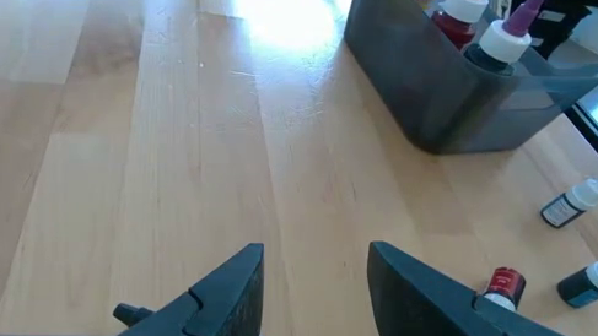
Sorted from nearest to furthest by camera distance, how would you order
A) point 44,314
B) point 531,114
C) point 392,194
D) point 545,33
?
point 44,314 < point 392,194 < point 531,114 < point 545,33

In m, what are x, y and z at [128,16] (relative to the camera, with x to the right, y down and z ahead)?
(-0.152, -0.135, 0.349)

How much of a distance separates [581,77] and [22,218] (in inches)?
14.95

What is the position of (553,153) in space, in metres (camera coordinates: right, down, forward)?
(0.235, -0.012, 0.386)

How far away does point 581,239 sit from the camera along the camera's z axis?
31.5cm

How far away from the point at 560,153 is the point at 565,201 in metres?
0.11

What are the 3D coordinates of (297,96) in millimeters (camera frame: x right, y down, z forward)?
(-2, -60, 337)

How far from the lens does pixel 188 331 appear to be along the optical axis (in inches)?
2.28

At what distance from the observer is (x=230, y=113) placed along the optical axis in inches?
11.79

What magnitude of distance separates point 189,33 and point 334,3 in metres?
0.20

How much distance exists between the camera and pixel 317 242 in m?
0.24

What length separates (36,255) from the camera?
0.19 meters

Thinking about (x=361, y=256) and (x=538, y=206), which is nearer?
(x=361, y=256)

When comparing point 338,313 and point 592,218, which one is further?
point 592,218

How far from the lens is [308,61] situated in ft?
1.24

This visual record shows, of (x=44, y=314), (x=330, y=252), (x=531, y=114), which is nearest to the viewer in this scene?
(x=44, y=314)

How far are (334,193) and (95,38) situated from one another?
0.755ft

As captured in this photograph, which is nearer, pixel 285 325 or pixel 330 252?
pixel 285 325

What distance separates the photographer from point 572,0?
67.3 centimetres

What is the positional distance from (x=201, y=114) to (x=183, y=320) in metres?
0.24

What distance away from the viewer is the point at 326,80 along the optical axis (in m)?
0.37

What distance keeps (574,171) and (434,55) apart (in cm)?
18.7

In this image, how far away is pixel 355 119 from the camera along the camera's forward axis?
0.34 meters
